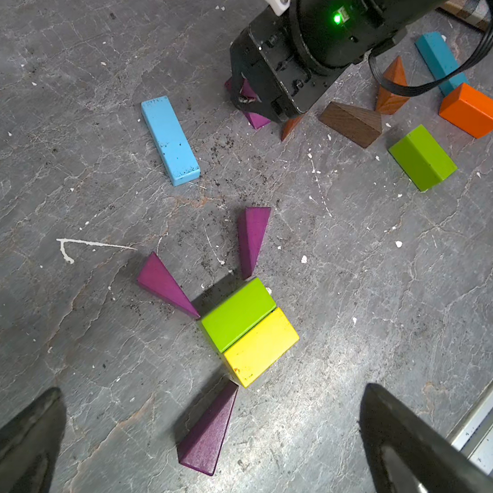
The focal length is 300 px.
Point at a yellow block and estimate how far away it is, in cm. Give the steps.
Location: (261, 346)
Opposite edges: (233, 372), (290, 322)
Apparent size = √((290 - 233)² + (372 - 322)²) = 76 px
Physical size ≈ 6.0 cm
Distance from the camera = focal length × physical size / apparent size = 300 × 6.0 / 76 = 23.7 cm
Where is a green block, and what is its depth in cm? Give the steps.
Location: (237, 313)
Opposite edges: (209, 338), (267, 290)
Apparent size = √((267 - 209)² + (338 - 290)²) = 75 px
Physical size ≈ 6.0 cm
Distance from the camera = focal length × physical size / apparent size = 300 × 6.0 / 75 = 24.0 cm
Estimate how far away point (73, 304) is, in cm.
24.9
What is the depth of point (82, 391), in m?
0.23
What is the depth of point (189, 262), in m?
0.28
